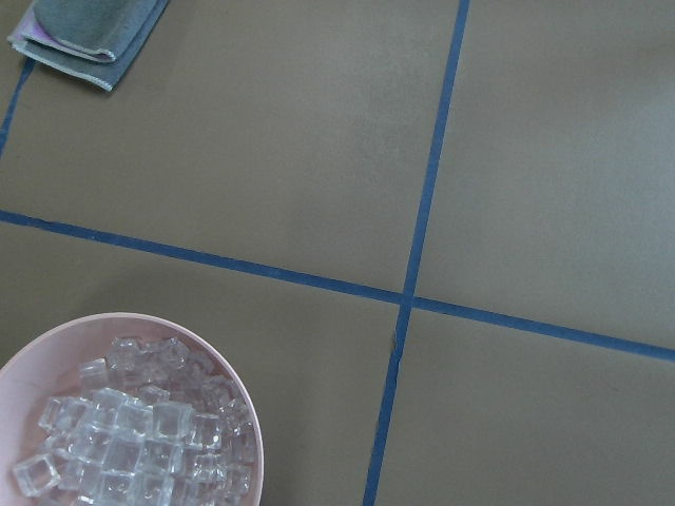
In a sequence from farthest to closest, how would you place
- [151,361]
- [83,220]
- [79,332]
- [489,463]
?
[83,220]
[489,463]
[151,361]
[79,332]

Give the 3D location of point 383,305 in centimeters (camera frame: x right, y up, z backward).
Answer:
(4.0, -4.8, -43.4)

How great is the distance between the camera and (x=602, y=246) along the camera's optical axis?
1.453 ft

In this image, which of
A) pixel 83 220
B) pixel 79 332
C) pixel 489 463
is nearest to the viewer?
pixel 79 332

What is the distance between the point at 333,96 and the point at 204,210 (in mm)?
165

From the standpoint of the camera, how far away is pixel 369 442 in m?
0.413

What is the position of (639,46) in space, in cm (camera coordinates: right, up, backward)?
(29.7, 20.2, -47.9)

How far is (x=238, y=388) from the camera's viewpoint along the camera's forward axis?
1.092 ft

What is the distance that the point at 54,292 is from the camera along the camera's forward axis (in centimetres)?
43.6

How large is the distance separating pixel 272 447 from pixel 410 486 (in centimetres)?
12.0

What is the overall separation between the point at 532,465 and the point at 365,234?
0.242 metres

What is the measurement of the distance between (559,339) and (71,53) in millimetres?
525

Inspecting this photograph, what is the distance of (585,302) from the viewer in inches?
17.09

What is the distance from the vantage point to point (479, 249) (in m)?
0.443

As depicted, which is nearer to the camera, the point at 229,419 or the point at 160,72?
the point at 229,419

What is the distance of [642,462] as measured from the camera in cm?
40.9

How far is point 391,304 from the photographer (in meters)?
0.434

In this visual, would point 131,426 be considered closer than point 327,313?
Yes

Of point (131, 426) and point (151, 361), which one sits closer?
point (131, 426)

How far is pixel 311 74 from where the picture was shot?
0.475 m

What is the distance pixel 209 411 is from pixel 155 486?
62 mm

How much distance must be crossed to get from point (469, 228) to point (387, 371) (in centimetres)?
14.9

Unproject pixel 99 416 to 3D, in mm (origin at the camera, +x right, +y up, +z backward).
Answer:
(-175, -122, -357)
